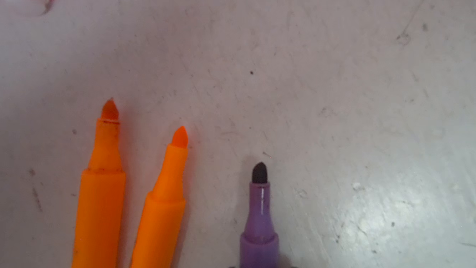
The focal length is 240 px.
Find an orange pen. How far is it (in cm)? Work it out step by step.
Pixel: (165, 202)
Endpoints: (135, 243), (173, 253)
Span in the image = √((173 − 135)² + (253 − 243)²) = 39 px
Real span ≈ 1.4 cm
Depth = focal length × real span ÷ span in the image = 240 × 1.4 ÷ 39 = 8.6 cm
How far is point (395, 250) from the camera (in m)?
0.094
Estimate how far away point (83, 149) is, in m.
0.100
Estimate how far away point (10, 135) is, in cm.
10.1
